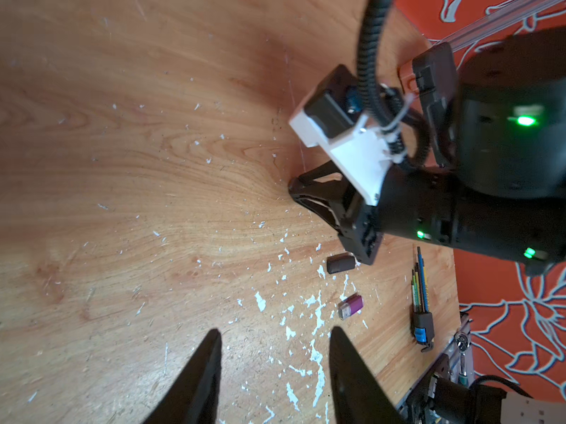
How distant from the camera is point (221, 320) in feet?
0.717

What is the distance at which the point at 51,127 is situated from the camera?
0.148 m

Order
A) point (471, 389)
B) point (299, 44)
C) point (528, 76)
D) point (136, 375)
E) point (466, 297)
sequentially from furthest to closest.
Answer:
point (466, 297) > point (471, 389) > point (299, 44) > point (136, 375) > point (528, 76)

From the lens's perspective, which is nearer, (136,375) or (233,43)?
(136,375)

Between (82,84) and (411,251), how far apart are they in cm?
53.4

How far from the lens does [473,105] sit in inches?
4.73

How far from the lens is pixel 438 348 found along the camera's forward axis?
0.545m

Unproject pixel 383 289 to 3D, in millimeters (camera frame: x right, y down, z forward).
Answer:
(168, 121, 408)

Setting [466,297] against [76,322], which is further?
[466,297]

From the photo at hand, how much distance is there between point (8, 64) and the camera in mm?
136

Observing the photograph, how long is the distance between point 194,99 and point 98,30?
0.076 metres

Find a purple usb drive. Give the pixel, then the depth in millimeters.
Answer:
(351, 306), 334 millimeters

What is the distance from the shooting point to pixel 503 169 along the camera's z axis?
13.0cm

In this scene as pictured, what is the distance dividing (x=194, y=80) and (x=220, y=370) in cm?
21.4

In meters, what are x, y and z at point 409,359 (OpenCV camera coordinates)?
(0.230, 0.253, 0.452)

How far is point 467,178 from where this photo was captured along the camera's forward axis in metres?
0.149

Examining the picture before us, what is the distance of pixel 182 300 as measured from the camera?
196mm

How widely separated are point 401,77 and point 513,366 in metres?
0.754
